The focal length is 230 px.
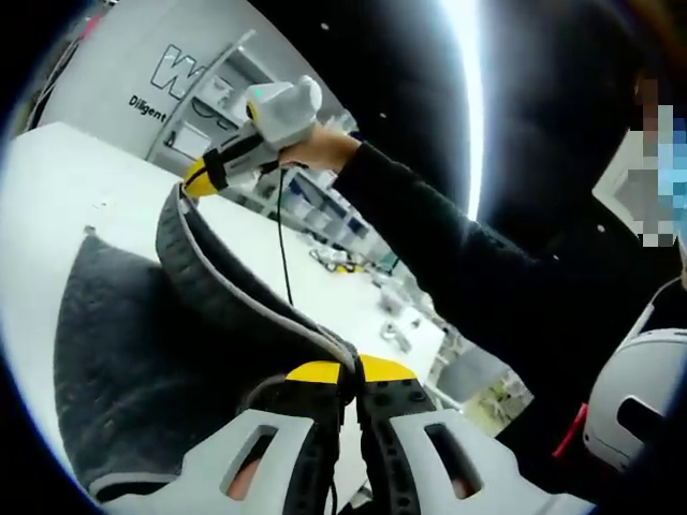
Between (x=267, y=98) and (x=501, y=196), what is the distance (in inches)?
155.39

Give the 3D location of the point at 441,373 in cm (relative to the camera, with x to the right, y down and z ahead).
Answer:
(56.4, 70.0, 114.2)

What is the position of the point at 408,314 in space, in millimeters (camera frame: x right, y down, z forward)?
(389, 370, 1376)

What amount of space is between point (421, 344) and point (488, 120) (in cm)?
250.3

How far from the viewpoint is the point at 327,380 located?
0.080m

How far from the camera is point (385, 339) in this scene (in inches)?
27.79

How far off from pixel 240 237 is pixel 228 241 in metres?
0.119

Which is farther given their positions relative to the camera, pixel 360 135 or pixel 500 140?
pixel 360 135

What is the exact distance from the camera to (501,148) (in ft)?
6.967

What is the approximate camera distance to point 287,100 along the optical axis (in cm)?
17.6

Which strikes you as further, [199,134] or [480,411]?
[480,411]

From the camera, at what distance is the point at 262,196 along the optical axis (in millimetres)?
2693

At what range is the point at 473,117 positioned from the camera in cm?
166.7

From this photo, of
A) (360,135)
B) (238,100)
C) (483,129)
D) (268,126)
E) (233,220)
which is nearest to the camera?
(268,126)

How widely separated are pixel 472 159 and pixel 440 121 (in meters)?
0.681

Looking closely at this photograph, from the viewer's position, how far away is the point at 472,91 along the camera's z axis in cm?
136.3

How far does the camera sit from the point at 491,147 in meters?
2.251
